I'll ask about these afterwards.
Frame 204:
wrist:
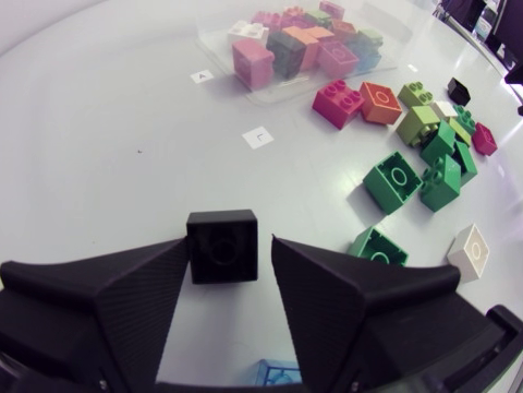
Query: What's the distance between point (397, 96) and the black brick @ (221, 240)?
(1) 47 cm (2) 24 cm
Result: 2
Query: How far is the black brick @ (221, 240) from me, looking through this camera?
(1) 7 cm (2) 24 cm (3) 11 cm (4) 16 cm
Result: 3
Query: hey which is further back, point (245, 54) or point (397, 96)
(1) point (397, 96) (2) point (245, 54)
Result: 1
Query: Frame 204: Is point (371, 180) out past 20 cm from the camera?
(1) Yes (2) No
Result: 2
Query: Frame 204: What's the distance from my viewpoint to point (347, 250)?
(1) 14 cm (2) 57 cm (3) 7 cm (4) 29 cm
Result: 1
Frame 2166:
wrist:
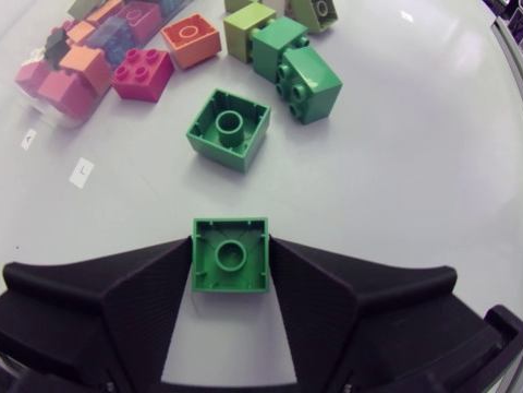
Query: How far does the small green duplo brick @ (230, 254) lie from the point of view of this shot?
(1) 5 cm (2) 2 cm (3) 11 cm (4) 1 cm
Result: 3
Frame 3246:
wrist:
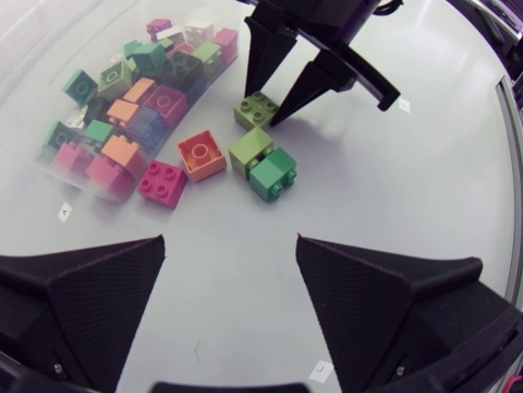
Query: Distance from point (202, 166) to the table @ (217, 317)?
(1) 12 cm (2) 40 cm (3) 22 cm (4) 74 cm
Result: 1
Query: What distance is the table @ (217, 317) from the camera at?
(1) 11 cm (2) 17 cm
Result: 2
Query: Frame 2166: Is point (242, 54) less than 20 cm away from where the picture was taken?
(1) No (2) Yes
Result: 2
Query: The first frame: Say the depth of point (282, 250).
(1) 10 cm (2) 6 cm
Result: 1
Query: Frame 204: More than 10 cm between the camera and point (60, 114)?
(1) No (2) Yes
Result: 2
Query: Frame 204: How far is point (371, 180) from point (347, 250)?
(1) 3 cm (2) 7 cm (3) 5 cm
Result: 3
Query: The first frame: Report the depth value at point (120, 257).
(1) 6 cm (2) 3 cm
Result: 1
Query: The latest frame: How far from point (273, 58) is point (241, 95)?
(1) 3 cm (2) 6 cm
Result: 2
